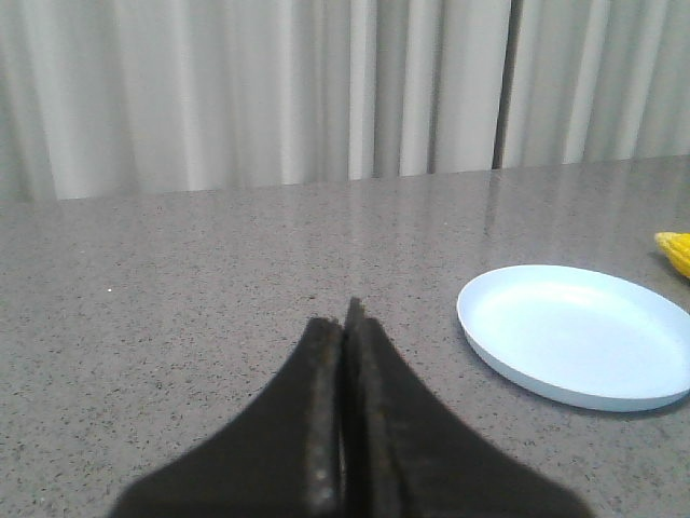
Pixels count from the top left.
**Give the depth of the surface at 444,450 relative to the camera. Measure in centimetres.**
Approx. 7 centimetres

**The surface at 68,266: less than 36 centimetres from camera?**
No

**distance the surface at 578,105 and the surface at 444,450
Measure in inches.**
Approx. 36 inches

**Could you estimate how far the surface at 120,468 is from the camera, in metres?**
Approx. 0.31 metres

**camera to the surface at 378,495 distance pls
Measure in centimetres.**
Approx. 7 centimetres

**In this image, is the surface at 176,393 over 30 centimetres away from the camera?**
Yes

